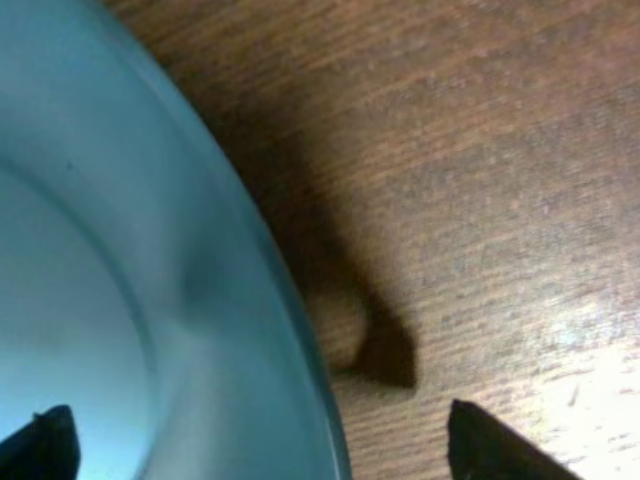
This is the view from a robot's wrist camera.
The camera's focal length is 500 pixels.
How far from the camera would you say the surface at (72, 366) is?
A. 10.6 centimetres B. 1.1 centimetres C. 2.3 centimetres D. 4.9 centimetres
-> A.
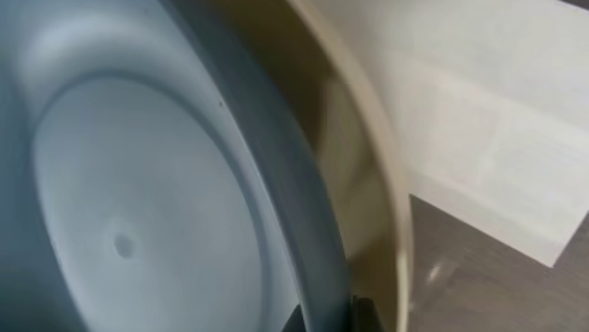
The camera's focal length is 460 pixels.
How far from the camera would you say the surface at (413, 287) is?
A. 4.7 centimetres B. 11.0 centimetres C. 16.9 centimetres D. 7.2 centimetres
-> C.
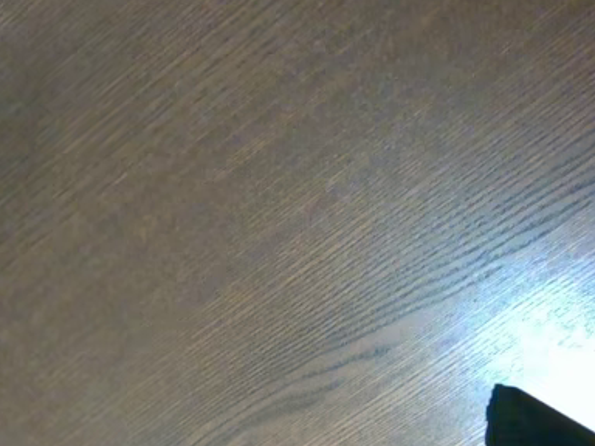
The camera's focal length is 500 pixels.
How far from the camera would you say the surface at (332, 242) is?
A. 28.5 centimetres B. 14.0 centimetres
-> A.
